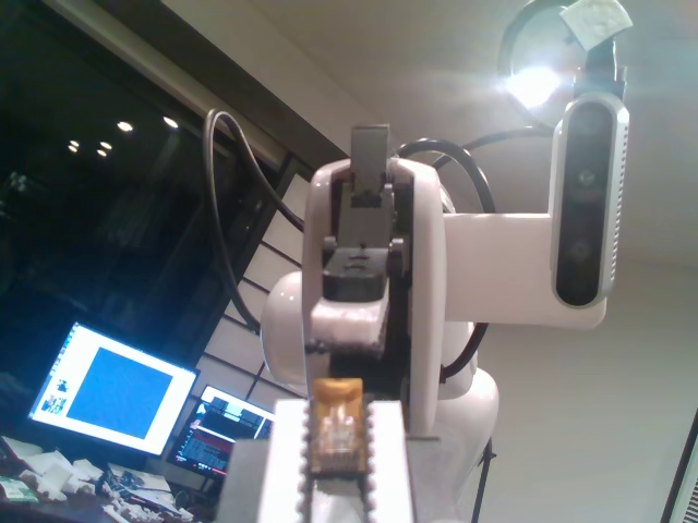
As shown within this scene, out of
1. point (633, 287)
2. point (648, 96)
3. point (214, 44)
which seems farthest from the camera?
point (633, 287)

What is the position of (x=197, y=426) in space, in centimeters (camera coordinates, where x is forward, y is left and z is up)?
(240.1, 54.7, -57.5)

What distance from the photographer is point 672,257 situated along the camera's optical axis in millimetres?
2956

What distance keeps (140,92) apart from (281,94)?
1.782 feet

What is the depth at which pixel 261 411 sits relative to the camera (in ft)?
8.485

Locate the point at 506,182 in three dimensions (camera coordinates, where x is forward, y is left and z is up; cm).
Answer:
(292.8, -68.6, 36.9)

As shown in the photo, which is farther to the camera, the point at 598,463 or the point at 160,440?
the point at 598,463

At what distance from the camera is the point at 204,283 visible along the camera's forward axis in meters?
2.776

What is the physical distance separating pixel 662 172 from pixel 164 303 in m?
1.961

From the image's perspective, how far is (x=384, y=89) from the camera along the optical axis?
101.09 inches

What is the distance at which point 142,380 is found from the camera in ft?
6.928

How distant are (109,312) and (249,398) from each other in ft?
2.296

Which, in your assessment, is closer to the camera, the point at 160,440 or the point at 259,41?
the point at 160,440

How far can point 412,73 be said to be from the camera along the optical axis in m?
2.435

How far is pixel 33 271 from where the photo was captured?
2.378 metres

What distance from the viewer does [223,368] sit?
9.208 feet

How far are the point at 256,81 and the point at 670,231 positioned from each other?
70.16 inches

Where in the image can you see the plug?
[336,433]
